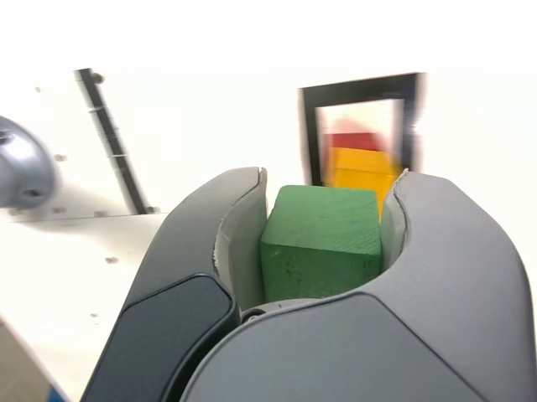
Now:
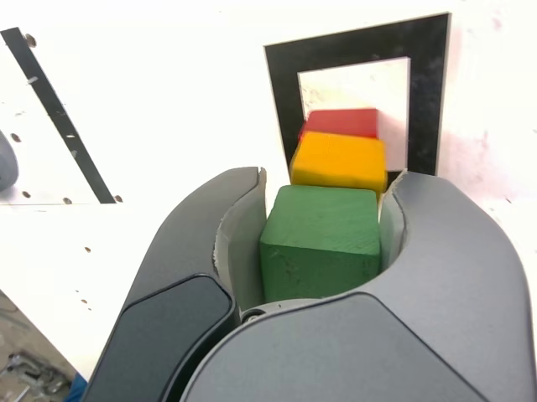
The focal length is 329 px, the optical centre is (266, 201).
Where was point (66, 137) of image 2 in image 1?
[112, 156]
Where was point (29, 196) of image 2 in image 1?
[64, 211]
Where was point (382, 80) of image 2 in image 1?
[376, 113]
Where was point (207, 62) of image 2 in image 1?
[248, 98]
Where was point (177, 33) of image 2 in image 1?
[226, 77]
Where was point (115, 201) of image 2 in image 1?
[147, 212]
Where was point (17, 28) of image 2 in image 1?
[88, 69]
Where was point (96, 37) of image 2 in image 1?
[157, 77]
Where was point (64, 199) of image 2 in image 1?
[95, 213]
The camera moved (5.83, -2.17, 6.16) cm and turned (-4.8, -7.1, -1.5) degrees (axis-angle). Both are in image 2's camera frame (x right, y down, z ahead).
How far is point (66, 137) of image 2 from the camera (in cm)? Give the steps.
Same point in image 1: (112, 156)
Lens distortion: small
With the camera's turn undone = (112, 156) rotated by (4.8, 7.1, 1.5) degrees = (159, 127)
Shift in x = 159 - 66 = 93 px
Pixels from centre = 159 - 266 = -107 px
Depth = (focal length * move right - pixels from centre * move ahead) / shift = (329 * 5.83 - (-107) * 6.16) / 93 = (1918.07 - (-659.12)) / 93 = 2577.19 / 93 = 27.7 cm
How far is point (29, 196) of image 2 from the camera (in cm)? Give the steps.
Same point in image 1: (64, 211)
Lens distortion: small
With the camera's turn undone = (64, 211) rotated by (4.8, 7.1, 1.5) degrees = (116, 179)
Shift in x = 116 - 29 = 87 px
Pixels from centre = 116 - 266 = -150 px
Depth = (focal length * move right - pixels from centre * move ahead) / shift = (329 * 5.83 - (-150) * 6.16) / 87 = (1918.07 - (-924)) / 87 = 2842.07 / 87 = 32.7 cm
